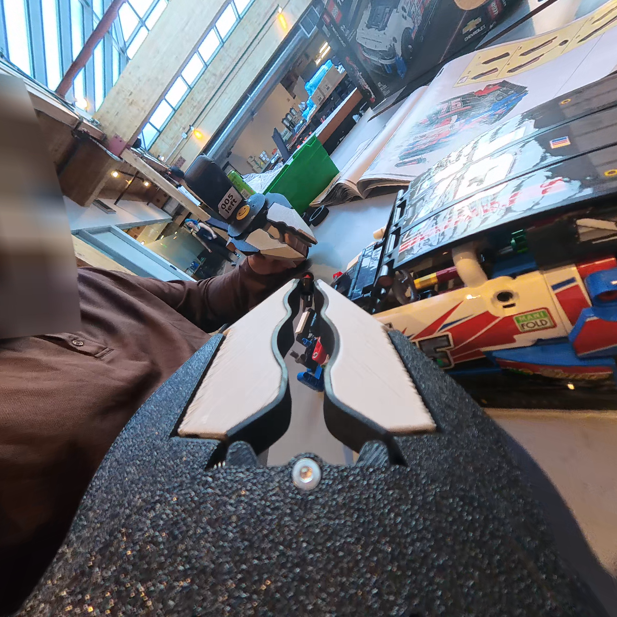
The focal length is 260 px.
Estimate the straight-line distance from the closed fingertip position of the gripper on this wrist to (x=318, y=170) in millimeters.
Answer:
550

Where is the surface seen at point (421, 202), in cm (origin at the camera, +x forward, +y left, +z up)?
(12.9, -5.6, 5.3)

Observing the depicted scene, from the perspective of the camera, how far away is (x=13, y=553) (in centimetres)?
20.1

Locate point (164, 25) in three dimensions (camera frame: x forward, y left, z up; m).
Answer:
(4.100, 2.278, 4.487)

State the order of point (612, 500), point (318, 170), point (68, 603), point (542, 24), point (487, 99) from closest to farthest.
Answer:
1. point (68, 603)
2. point (612, 500)
3. point (487, 99)
4. point (542, 24)
5. point (318, 170)

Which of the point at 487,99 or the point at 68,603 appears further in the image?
the point at 487,99

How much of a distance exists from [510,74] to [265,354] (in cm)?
39.7

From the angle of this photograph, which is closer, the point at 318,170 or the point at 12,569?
the point at 12,569

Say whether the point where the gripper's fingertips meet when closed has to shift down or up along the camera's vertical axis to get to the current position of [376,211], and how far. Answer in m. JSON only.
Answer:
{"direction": "up", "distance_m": 0.115}

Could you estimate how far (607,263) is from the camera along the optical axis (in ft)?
0.253

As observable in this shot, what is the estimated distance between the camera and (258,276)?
0.435 m

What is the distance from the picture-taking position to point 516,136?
0.109 m

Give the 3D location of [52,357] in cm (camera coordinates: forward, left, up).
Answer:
(27.3, 26.9, -5.2)

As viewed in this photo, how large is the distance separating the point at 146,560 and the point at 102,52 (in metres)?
7.527

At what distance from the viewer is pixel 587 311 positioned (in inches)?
3.05

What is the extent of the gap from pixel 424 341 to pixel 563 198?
6.8cm

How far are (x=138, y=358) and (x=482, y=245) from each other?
384 mm

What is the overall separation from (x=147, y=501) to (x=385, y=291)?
113mm

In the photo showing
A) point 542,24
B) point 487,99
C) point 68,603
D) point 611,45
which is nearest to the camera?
point 68,603

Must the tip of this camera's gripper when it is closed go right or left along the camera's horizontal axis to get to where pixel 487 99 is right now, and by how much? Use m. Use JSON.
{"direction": "right", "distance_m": 0.194}

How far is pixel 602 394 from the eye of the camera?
0.291ft

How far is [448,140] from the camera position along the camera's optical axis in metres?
0.289

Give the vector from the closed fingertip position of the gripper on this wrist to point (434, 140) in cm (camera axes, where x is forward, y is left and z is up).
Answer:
(15.0, -14.8, 18.2)

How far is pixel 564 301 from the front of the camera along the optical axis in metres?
0.084

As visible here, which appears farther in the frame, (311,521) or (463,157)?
(463,157)

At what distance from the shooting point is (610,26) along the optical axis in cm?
21.0

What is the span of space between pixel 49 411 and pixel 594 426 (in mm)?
369
